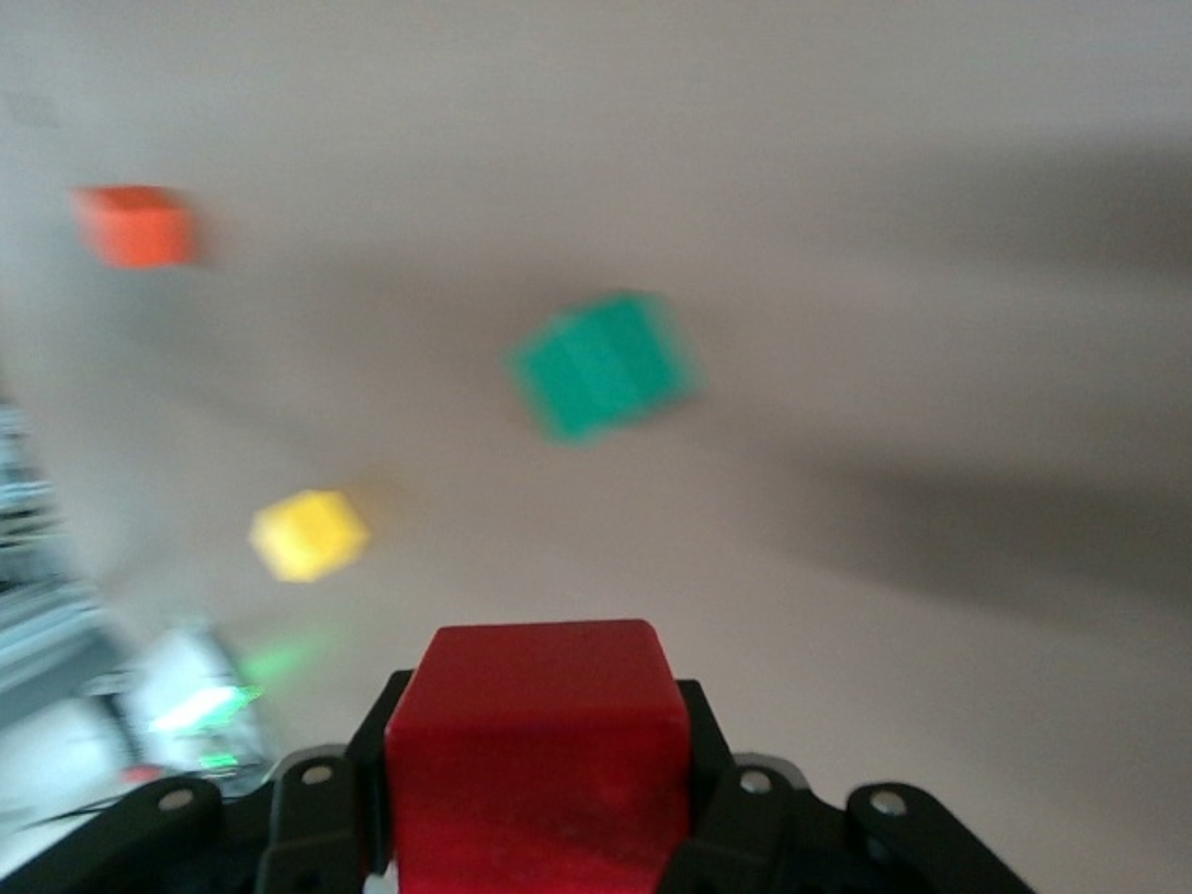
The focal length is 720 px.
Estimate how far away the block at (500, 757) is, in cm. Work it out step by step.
Physical size ≈ 5.1 cm
Edges: (386, 757), (688, 757)
Size in the image = 688 − 386 = 302 px
Depth = focal length × physical size / size in the image = 720 × 5.1 / 302 = 12.2 cm
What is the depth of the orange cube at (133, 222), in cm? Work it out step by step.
Physical size ≈ 6.9 cm
Edges: (131, 185), (137, 266)
Size in the image = √((137 − 131)² + (266 − 185)²) = 81 px
Depth = focal length × physical size / size in the image = 720 × 6.9 / 81 = 61.3 cm
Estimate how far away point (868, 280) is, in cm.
26.6
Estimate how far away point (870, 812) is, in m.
0.104
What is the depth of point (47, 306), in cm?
90.4
